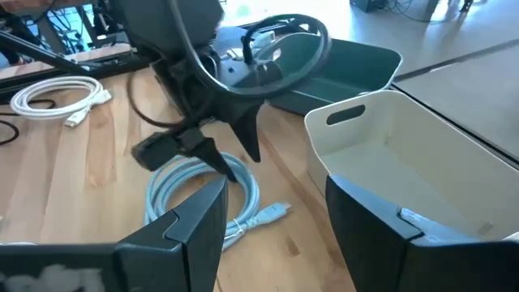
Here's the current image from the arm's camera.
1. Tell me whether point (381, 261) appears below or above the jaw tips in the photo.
Below.
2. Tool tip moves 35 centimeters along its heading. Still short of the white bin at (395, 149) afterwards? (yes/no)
No.
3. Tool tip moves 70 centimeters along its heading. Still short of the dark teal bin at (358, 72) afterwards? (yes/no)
No.
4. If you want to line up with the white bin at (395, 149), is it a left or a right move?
Right.
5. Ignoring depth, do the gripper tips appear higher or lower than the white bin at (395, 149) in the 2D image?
Lower.
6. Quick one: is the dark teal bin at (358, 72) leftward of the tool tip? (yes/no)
No.
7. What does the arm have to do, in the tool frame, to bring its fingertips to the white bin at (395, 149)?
17.3 centimeters right, then 7.5 centimeters down, then 23.3 centimeters forward.
